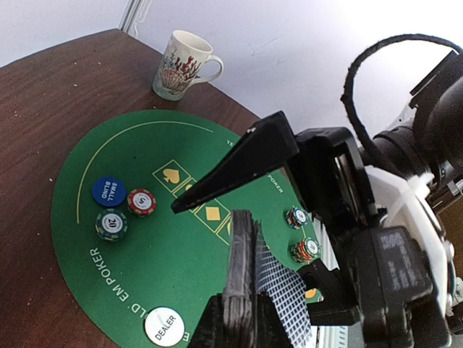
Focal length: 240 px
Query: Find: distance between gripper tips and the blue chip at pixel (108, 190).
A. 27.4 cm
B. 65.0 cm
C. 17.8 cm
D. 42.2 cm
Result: A
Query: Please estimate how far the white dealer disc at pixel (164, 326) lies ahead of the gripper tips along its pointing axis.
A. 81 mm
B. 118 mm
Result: A
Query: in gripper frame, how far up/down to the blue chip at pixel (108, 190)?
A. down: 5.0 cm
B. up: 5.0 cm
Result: A
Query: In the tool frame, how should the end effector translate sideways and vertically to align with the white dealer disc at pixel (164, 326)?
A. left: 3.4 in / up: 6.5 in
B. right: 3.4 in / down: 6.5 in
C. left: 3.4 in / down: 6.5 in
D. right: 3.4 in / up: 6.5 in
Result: C
